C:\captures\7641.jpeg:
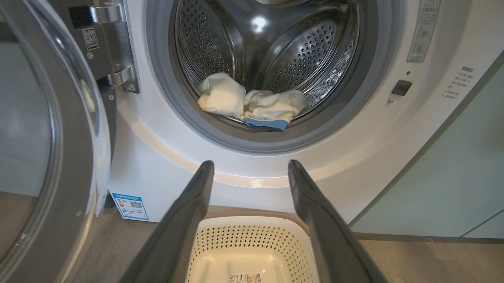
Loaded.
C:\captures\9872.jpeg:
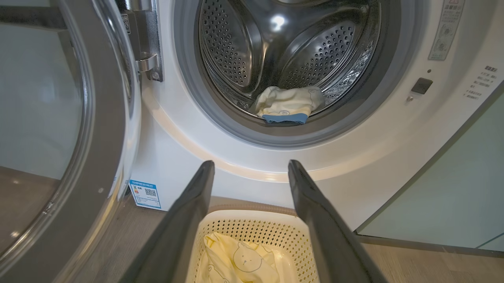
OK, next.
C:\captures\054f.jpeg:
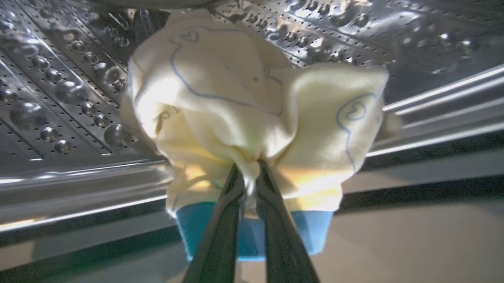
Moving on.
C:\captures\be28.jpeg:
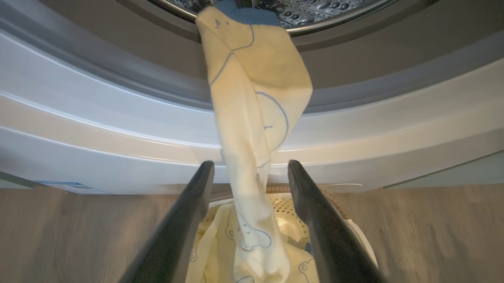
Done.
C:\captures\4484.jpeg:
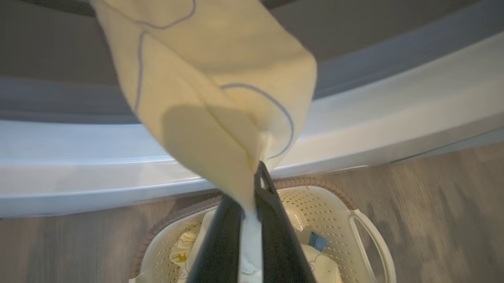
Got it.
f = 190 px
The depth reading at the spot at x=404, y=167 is 45.5 cm.
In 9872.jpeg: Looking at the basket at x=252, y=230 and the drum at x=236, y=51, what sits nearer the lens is the basket.
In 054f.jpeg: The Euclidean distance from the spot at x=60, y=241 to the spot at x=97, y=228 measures 1.9 cm.
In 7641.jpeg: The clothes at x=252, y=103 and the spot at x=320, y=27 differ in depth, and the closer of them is the clothes at x=252, y=103.
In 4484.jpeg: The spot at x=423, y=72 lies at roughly 9.7 cm from the camera.
